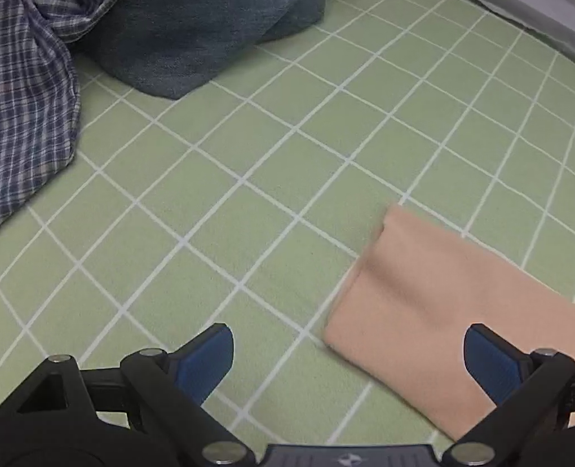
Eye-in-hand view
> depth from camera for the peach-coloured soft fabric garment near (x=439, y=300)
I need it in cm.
I'd say 19.5 cm.
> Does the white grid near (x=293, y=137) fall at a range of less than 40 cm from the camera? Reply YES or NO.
YES
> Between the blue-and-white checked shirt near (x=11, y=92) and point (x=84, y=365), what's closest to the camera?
Point (x=84, y=365), by the look of it.
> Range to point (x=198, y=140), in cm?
I'd estimate 24.3 cm.
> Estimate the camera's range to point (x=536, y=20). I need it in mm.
Estimated at 299 mm.
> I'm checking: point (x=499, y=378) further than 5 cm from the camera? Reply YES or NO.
YES
